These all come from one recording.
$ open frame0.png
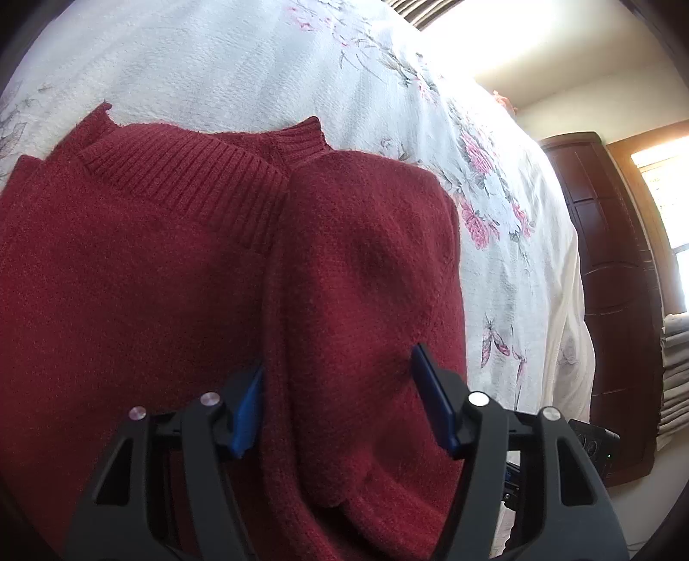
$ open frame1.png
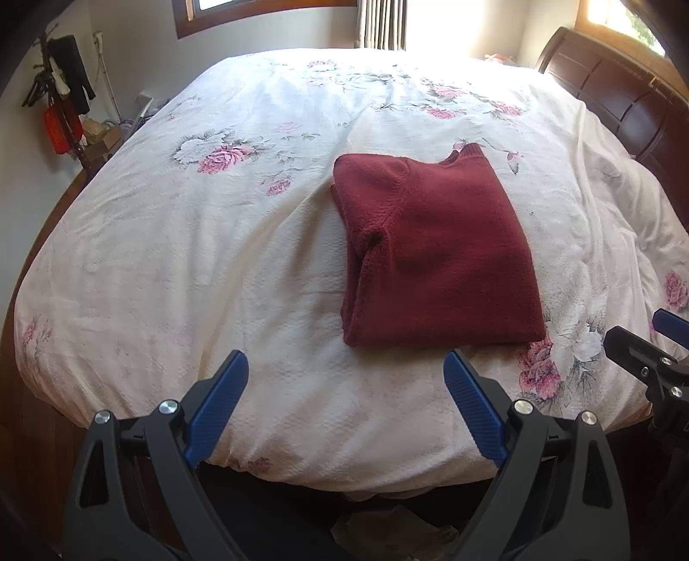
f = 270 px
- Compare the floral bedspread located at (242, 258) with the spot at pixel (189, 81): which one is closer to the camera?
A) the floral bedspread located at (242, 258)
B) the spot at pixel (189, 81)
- A
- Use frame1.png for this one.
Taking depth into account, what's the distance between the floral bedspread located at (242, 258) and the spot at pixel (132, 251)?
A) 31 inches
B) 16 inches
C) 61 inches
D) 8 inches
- D
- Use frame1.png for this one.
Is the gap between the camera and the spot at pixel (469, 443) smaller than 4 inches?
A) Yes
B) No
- B
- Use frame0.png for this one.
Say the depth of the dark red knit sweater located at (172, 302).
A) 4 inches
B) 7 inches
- A
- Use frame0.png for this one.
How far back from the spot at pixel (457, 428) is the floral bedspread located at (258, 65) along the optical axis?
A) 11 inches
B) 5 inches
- B
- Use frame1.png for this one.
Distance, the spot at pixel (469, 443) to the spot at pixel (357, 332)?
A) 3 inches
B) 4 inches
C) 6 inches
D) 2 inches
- C
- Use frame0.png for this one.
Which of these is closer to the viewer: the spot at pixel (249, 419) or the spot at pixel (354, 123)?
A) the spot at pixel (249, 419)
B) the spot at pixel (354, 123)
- A
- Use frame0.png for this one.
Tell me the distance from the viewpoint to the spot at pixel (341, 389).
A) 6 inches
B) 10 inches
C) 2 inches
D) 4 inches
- D
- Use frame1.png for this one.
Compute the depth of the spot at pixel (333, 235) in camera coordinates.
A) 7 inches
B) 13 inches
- B
